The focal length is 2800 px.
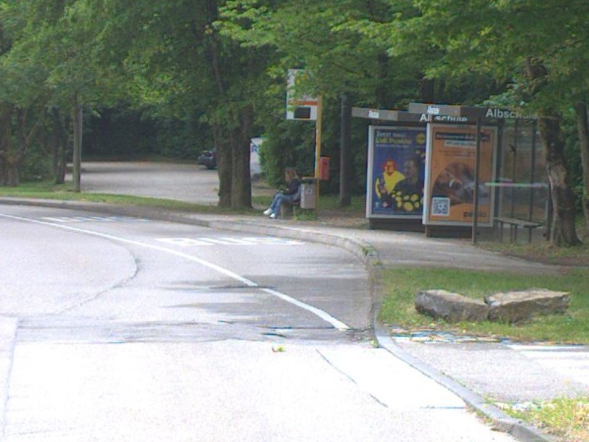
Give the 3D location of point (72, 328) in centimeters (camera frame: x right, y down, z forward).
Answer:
(-197, 95, 2481)

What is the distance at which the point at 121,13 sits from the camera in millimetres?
72631

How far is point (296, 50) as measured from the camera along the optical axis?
70.8 m

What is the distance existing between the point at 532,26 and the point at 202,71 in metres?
41.0

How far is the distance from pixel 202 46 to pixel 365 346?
55.5m

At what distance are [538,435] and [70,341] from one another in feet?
28.5

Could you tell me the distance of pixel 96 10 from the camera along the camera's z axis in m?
78.4

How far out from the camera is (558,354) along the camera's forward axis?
21574 mm

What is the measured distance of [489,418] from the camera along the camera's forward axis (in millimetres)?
17002

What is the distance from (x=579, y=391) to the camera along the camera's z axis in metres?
18.5

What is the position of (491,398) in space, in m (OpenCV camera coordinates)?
(1.26, 1.12, 17.83)

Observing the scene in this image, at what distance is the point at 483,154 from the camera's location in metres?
51.9

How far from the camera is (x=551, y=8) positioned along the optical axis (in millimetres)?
36081

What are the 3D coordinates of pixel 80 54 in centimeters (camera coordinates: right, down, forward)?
(-573, -444, 7485)

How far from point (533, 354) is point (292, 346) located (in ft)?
7.58

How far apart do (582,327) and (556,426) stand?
8653 millimetres

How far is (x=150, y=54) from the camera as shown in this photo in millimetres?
77669

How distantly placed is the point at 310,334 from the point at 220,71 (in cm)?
4942
